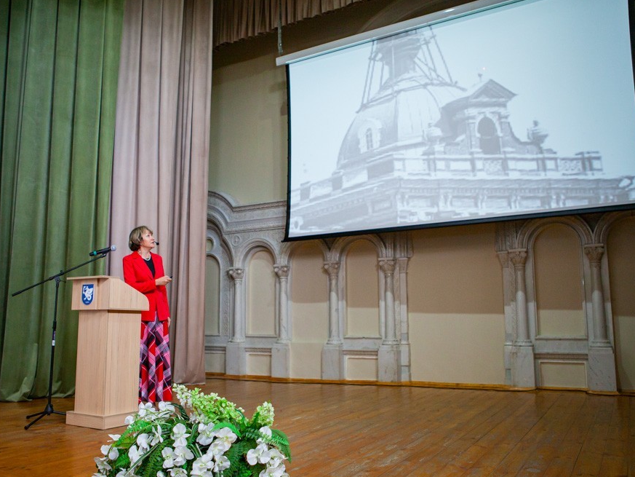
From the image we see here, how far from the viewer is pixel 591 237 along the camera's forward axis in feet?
16.5

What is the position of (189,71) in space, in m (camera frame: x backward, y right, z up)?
(-6.43, -1.52, 1.98)

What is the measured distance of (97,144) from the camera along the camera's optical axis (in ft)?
17.5

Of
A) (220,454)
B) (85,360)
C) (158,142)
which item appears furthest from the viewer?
(158,142)

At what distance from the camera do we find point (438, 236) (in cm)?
576

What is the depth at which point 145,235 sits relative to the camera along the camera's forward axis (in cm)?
415

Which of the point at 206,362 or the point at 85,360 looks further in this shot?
the point at 206,362

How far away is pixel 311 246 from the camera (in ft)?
21.2

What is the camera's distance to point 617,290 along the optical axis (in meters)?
4.99

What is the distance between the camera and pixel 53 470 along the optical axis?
8.05 ft

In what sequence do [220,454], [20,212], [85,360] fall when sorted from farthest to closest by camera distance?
[20,212]
[85,360]
[220,454]

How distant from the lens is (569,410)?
408cm

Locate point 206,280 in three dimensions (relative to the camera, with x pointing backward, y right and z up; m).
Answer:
(-7.11, -1.45, -0.56)

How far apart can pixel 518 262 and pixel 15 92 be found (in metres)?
5.08

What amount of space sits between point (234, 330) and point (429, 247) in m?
2.63

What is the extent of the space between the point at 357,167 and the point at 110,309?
3.37 metres

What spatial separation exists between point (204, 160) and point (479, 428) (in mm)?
4328

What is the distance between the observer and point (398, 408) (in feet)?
13.8

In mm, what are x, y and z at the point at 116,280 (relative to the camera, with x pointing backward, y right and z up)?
(-3544, -1326, -278)

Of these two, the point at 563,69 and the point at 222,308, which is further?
the point at 222,308

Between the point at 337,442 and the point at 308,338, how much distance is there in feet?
10.9

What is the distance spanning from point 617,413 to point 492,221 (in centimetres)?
192
